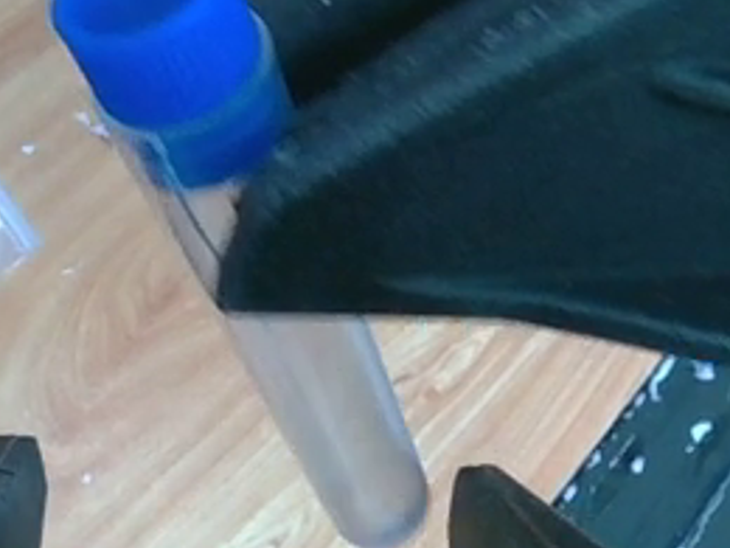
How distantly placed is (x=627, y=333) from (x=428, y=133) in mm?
32

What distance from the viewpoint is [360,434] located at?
0.415 ft

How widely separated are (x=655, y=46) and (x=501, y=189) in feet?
0.050

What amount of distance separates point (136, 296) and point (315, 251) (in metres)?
0.306

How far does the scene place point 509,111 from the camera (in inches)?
3.53

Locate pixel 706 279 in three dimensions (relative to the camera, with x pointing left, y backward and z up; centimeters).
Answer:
(-3.1, -11.5, -0.1)

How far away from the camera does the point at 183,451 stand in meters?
0.395

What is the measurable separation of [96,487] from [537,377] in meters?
0.198

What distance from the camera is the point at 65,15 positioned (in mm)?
80

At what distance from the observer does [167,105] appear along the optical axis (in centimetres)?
8.2

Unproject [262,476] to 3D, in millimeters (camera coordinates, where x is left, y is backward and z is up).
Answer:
(36, -413, -69)

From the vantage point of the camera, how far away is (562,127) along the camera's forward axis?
0.093 metres

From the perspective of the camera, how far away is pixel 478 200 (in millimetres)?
96

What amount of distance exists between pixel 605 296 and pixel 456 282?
0.050ft

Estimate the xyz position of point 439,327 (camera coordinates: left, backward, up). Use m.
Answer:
(-0.027, -0.469, -0.021)

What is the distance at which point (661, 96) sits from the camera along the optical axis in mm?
95

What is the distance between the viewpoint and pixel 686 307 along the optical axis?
11.2 centimetres
